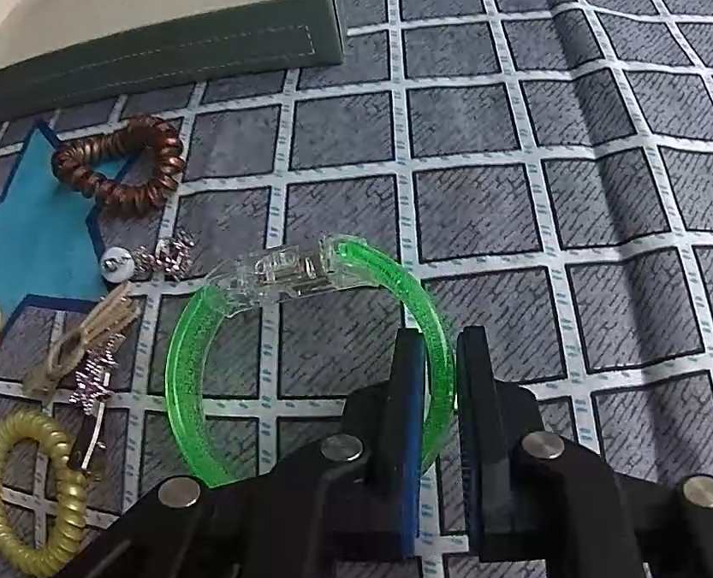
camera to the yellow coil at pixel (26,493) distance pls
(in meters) Maybe 0.147 meters.
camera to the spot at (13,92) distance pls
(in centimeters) It's roughly 21.2 centimeters from the lens.
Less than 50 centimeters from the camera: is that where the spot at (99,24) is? yes
